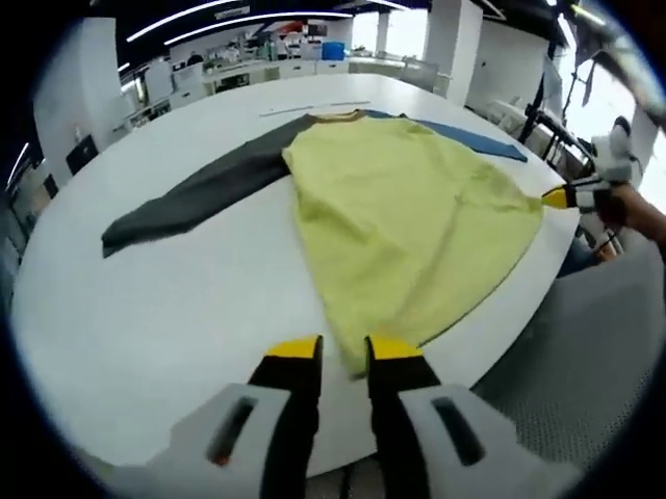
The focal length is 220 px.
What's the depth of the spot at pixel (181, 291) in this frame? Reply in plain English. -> Depth: 15.9 centimetres.
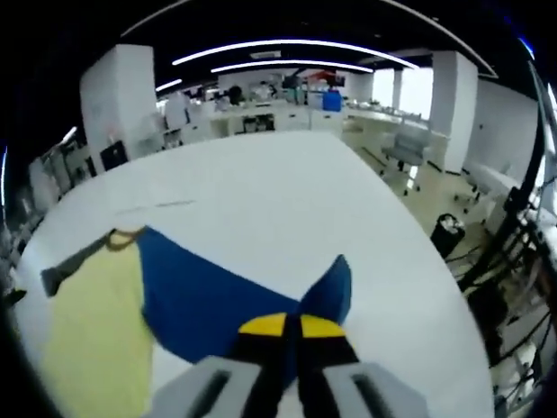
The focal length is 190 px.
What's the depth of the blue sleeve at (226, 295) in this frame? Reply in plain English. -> Depth: 20.4 centimetres.
